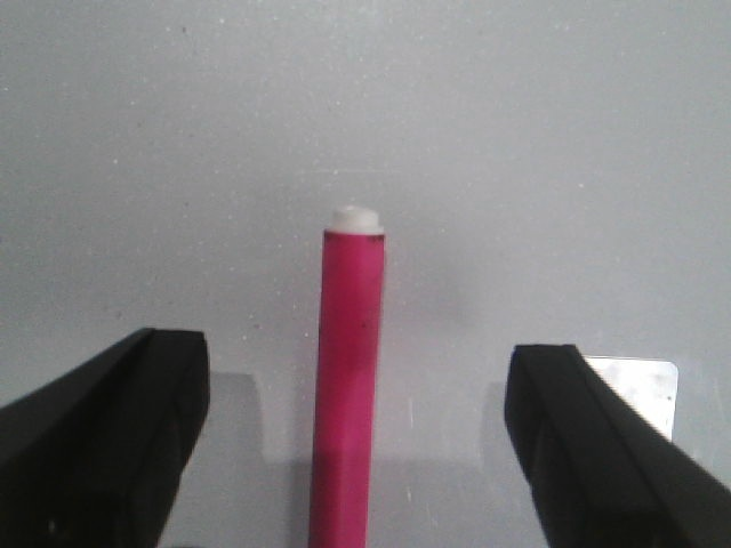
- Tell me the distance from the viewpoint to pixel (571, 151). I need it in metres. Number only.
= 0.152
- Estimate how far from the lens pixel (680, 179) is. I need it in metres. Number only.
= 0.152
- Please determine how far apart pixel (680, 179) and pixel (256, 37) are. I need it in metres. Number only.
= 0.120
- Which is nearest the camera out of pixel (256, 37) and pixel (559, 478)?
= pixel (559, 478)
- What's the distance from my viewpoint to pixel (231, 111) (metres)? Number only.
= 0.151
